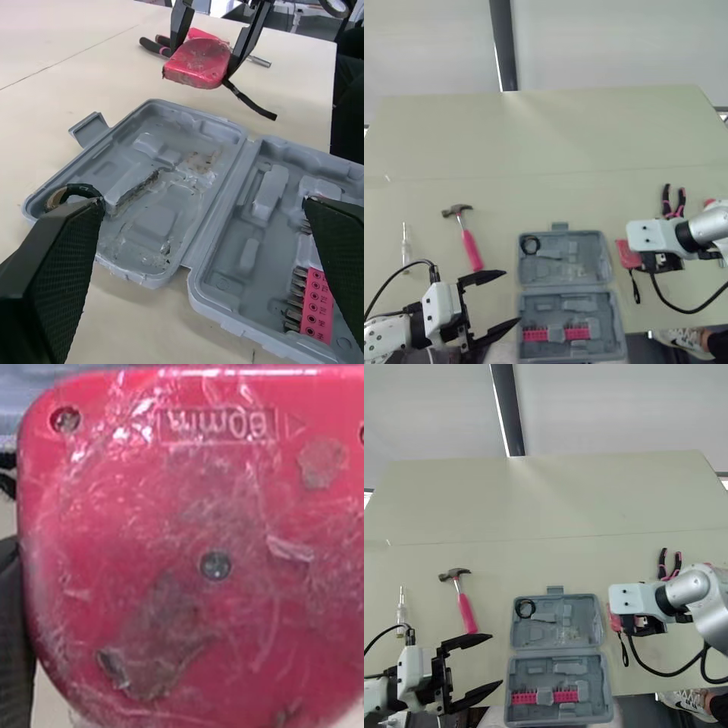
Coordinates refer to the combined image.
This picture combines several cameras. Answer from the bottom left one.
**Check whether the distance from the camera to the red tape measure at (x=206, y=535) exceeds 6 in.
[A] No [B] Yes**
[A] No

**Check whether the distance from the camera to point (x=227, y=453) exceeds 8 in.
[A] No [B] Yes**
[A] No

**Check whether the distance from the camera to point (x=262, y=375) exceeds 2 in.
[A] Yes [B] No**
[A] Yes

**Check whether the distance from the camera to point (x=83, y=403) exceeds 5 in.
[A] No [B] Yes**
[A] No

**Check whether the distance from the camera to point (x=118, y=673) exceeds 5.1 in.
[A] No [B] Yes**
[A] No

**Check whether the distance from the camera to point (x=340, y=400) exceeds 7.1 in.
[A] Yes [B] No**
[B] No

